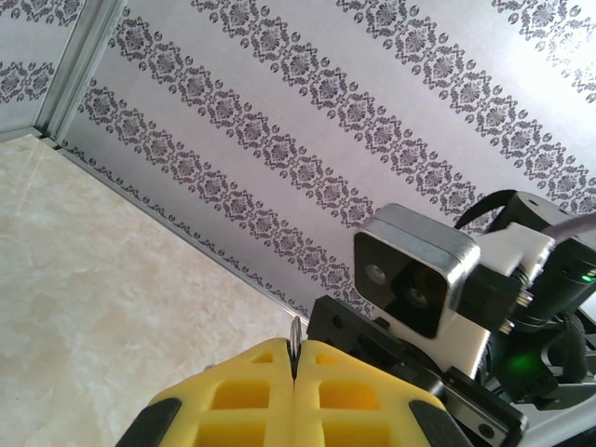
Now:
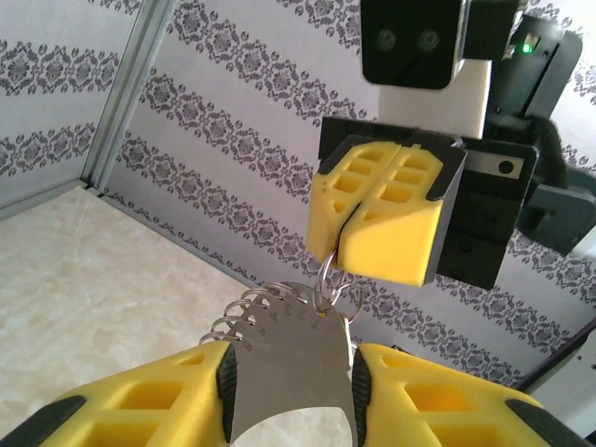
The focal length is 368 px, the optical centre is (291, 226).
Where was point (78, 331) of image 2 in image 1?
[13, 296]
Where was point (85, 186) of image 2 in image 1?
[39, 135]
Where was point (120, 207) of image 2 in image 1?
[79, 163]
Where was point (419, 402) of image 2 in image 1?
on the gripper
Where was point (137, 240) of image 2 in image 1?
[95, 200]
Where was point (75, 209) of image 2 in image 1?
[24, 158]
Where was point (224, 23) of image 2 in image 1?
out of view
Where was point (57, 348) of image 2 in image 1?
out of view
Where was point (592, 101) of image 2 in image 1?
[588, 99]
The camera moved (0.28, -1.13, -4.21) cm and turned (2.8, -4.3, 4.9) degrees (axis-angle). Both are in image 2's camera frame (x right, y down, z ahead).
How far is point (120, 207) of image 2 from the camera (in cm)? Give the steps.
Match in image 1: (79, 163)
Lens distortion: small
With the camera's turn undone = (79, 163) rotated by (-2.8, 4.3, -4.9) degrees = (112, 200)
Disparity in x = 112 − 120 = -8 px, too small to triangulate
Depth ≈ 71.9 cm
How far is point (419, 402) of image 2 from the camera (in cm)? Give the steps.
Match in image 1: it moves with the camera, so can't triangulate
Depth ≈ 7.3 cm
